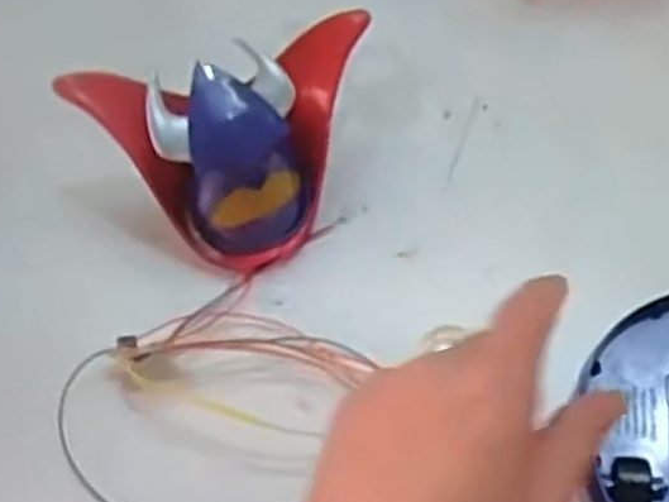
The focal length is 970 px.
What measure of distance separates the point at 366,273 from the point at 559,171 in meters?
0.105

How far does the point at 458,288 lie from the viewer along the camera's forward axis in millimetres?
425

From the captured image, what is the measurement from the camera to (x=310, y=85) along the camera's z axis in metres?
0.423

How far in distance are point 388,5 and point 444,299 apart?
168 millimetres

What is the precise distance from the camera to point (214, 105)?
1.303ft

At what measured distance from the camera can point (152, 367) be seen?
39.8 cm

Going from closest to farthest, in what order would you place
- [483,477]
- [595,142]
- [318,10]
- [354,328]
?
1. [483,477]
2. [354,328]
3. [595,142]
4. [318,10]

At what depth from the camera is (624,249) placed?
0.428m

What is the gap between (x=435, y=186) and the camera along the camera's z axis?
44.8 centimetres

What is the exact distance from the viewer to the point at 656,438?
36.7 centimetres

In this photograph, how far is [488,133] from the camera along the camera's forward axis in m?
0.460

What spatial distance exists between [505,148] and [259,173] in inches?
4.93

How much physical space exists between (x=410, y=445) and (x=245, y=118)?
0.562 ft

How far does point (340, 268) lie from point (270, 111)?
0.250 feet

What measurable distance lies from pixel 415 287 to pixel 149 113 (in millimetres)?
135

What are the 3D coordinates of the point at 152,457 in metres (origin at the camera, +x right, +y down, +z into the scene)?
(-0.073, 0.082, 0.389)

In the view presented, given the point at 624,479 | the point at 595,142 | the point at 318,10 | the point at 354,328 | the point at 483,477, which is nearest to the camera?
the point at 483,477

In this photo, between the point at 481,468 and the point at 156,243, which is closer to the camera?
the point at 481,468

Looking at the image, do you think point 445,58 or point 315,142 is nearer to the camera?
point 315,142

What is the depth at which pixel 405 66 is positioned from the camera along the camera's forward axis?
1.568 ft

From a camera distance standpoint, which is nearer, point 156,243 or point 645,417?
point 645,417

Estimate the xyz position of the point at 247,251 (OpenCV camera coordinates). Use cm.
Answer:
(-3.8, 0.0, 42.5)

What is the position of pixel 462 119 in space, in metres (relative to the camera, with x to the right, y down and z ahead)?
(0.061, -0.063, 0.464)
